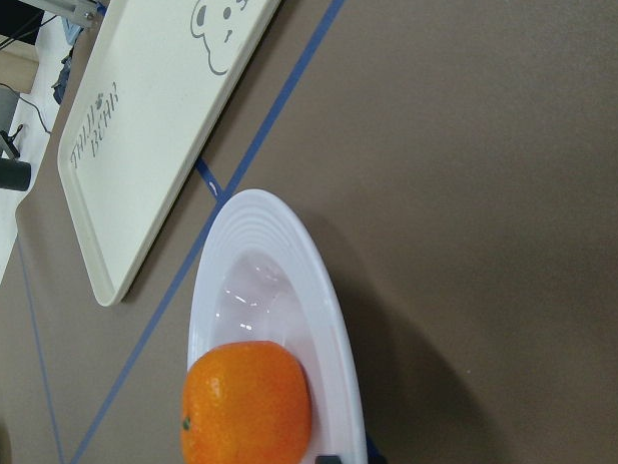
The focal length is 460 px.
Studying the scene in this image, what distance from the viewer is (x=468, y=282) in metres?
0.205

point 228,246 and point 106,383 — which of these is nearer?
point 228,246

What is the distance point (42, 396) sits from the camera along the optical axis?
585mm

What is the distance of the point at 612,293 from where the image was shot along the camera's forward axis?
0.546ft

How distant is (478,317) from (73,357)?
47.7cm

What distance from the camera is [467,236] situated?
207mm

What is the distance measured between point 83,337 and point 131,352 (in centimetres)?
11.7

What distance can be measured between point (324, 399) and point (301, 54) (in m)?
0.208

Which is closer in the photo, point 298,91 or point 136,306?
point 298,91

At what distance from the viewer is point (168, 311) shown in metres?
0.385

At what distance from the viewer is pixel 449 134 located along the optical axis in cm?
21.7

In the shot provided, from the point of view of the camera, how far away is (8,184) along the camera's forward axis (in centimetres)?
110.4

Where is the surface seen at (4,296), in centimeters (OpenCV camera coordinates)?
(-49.3, 10.4, 75.2)

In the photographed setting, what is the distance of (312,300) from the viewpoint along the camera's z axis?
16.4 cm

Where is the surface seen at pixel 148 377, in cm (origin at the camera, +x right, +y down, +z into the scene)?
(-13.8, 12.5, 39.9)

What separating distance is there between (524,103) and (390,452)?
172mm

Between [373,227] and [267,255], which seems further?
[373,227]

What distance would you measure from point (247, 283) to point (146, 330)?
20.2cm

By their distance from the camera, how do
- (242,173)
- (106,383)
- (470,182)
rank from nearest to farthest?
(470,182) < (242,173) < (106,383)

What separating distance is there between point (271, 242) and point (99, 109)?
0.416 meters

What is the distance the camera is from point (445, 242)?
21.4 cm

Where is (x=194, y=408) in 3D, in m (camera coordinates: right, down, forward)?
(-0.048, 0.075, 0.196)

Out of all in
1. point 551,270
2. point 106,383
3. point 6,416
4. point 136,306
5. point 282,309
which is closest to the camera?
point 551,270
